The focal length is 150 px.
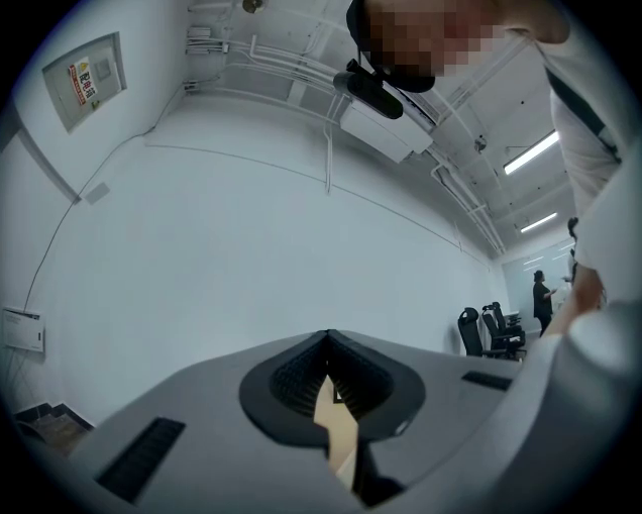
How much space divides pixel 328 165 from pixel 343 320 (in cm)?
130.4

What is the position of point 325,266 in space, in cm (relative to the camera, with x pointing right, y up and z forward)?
(2.8, -5.7, 94.9)

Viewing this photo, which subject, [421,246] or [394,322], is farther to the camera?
[421,246]

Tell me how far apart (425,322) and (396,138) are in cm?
195.1

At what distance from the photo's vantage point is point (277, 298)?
76.6cm

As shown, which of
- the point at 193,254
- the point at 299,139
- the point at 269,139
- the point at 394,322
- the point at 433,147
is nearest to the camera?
the point at 193,254

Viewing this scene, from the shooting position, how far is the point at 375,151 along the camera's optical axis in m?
1.871

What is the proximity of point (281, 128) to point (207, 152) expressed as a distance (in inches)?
30.84

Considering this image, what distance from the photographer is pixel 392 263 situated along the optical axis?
1225 mm

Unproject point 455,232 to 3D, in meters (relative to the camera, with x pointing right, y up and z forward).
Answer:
(2.530, 0.457, 2.294)

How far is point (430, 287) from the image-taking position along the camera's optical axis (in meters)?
1.376

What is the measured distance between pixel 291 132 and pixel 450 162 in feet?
7.745

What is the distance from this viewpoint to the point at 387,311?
1033mm

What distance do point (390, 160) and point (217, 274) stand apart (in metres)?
2.608

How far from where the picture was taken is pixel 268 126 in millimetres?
1188

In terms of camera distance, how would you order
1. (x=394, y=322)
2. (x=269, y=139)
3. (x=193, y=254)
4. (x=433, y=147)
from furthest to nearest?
(x=433, y=147) > (x=269, y=139) > (x=394, y=322) > (x=193, y=254)

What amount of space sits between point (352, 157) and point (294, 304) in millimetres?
1697

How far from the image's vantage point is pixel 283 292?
2.587 ft

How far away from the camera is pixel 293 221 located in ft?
3.160

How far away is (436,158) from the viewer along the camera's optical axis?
145.0cm

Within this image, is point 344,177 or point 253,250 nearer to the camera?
point 253,250

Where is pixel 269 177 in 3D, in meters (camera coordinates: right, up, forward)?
(-0.379, 0.582, 1.007)

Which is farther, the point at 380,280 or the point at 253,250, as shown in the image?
the point at 380,280
